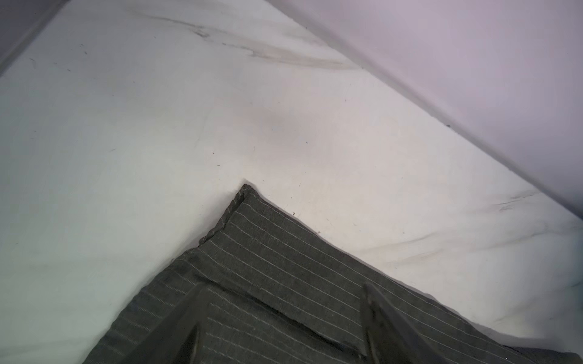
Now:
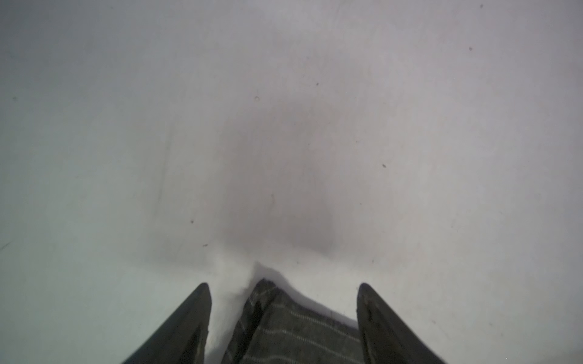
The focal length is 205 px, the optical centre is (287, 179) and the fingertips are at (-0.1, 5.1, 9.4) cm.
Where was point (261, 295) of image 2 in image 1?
[244, 190]
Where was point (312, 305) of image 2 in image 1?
[268, 200]
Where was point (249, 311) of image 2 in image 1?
[237, 198]
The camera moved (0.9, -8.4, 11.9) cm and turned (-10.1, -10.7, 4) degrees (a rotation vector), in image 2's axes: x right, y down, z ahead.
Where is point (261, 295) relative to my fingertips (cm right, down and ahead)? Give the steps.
Match in image 1: (244, 190)
Lens distortion: small
With the camera's turn undone = (244, 190) rotated by (10.1, 10.7, -4) degrees = (282, 155)
Disparity in y = 155 - 295 = -140 px
Pixels from centre = 155 - 179 = -24 px
Depth = (focal length * move down - pixels from centre * move ahead) / disparity = (205 * (-8.4) - (-24) * 11.9) / (-140) = (-1722 - (-285.6)) / (-140) = -1436.4 / (-140) = 10.3 cm
Right of the camera ~ -1.3 cm
Down from the camera ~ 5.5 cm
From the fingertips = (right, down, depth) - fingertips = (-1.3, 5.5, 10.3) - (-0.1, 5.1, 9.4) = (-1.2, 0.4, 0.9) cm
Between the fingers? maybe
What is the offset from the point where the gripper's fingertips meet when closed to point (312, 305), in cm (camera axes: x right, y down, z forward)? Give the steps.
Match in image 1: (268, 200)
Lens distortion: small
With the camera's turn undone = (268, 200) rotated by (10.1, 10.7, -4) degrees = (307, 164)
Disparity in y = 164 - 305 = -141 px
Pixels from centre = 164 - 179 = -15 px
Depth = (focal length * move down - pixels from centre * move ahead) / disparity = (205 * (-8.4) - (-15) * 11.9) / (-141) = (-1722 - (-178.5)) / (-141) = -1543.5 / (-141) = 10.9 cm
Right of the camera ~ 1.3 cm
Down from the camera ~ 6.3 cm
From the fingertips = (right, down, depth) - fingertips = (1.3, 6.3, 10.9) - (-0.1, 5.1, 9.4) = (1.4, 1.2, 1.5) cm
Between the fingers? maybe
